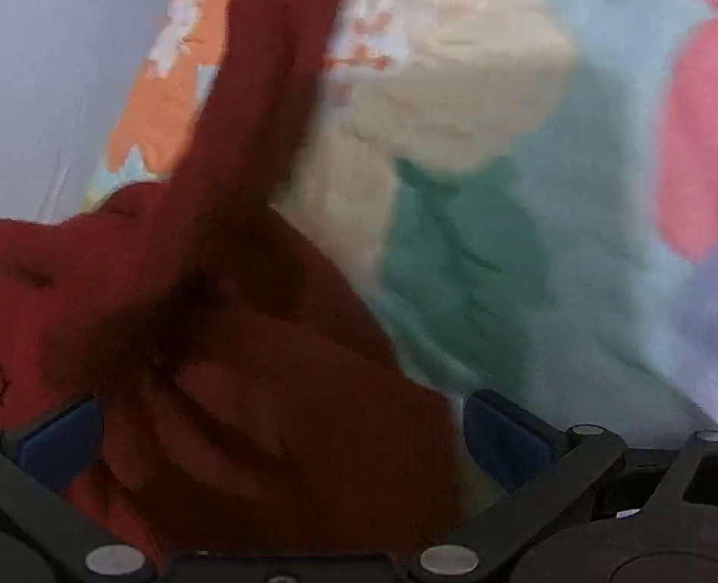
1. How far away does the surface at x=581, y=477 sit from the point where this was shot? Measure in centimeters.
7.7 centimeters.
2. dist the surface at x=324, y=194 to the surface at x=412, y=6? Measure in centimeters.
7.0 centimeters.
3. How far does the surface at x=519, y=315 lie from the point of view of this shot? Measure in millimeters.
131 millimeters.
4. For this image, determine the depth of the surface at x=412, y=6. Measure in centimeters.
16.8 centimeters.
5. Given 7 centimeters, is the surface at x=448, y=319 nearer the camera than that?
No.
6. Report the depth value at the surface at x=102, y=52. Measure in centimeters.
62.2 centimeters.
